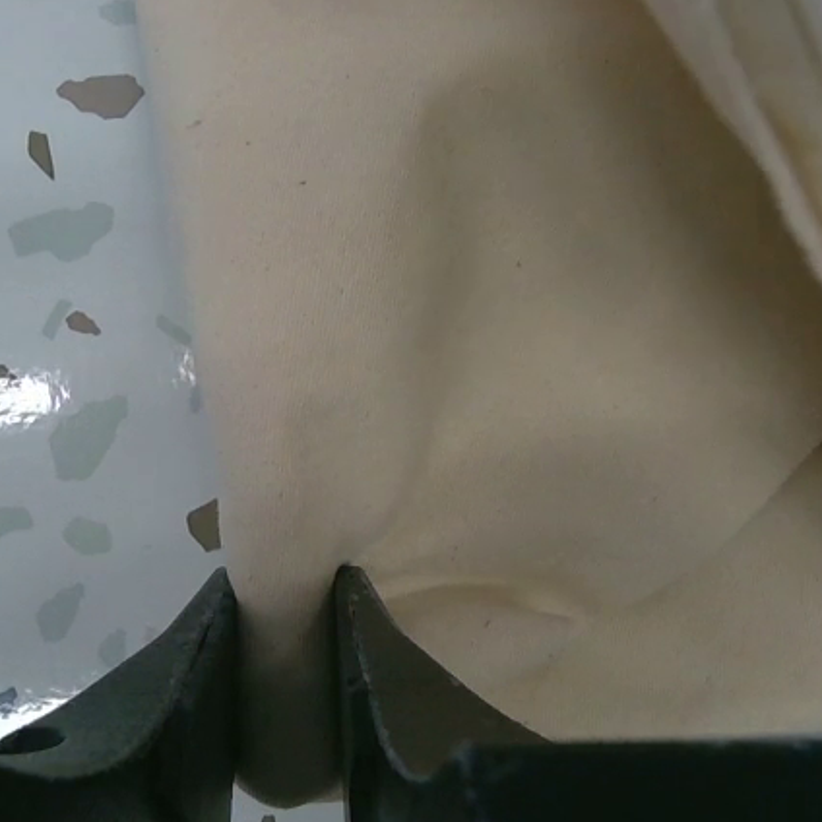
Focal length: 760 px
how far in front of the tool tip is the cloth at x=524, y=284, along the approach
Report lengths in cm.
approx. 5.9 cm
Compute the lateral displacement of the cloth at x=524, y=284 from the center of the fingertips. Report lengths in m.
right: 0.050 m
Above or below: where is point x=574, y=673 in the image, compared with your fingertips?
below
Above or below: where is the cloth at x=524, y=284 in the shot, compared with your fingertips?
above
